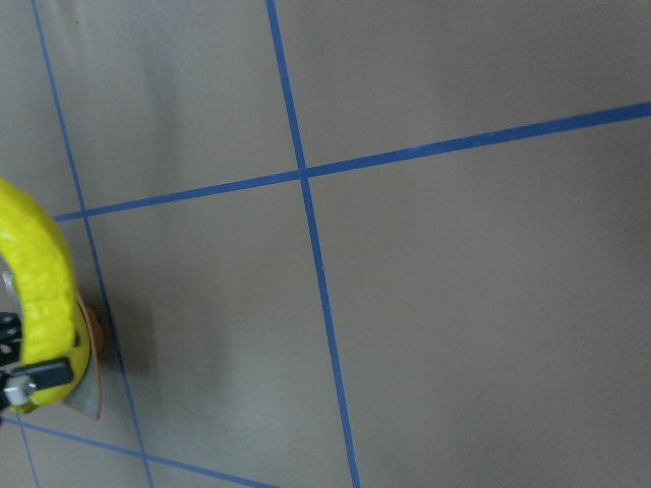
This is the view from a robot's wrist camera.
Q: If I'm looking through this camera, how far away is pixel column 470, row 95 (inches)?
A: That's 16 in.
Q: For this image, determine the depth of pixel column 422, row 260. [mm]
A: The camera is 450 mm from pixel column 422, row 260.
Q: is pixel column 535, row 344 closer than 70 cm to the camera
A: yes
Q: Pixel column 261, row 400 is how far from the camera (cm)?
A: It's about 60 cm away.
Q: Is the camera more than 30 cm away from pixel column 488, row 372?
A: yes
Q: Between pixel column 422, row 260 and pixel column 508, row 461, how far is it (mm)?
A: Somewhere around 209 mm.
